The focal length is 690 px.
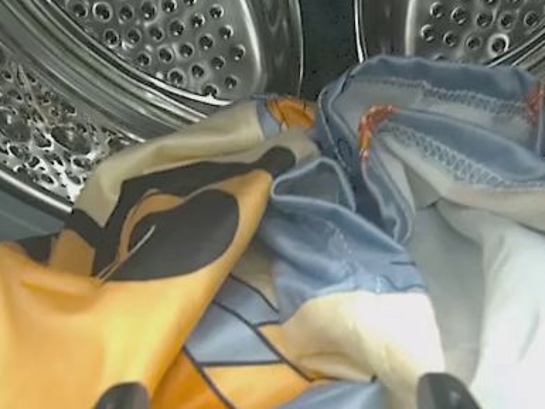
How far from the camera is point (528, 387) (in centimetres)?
12.3

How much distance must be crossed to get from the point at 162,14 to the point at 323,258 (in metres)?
0.35

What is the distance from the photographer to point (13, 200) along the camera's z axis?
9.36 inches

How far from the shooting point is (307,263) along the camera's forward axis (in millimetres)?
143

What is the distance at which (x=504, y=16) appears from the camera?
0.43 meters

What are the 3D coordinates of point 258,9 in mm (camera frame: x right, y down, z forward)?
(-8, -118, 450)

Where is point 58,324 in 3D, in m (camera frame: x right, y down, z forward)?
(-0.041, 0.023, 0.133)

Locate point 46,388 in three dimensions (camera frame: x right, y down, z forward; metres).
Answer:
(-0.043, 0.035, 0.129)

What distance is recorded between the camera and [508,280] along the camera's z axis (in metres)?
0.14

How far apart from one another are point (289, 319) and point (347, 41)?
0.34m

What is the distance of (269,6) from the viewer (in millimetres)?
448

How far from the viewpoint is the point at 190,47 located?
46.6 cm

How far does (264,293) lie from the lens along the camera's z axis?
14.4 centimetres

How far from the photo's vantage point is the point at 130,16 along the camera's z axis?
1.517ft
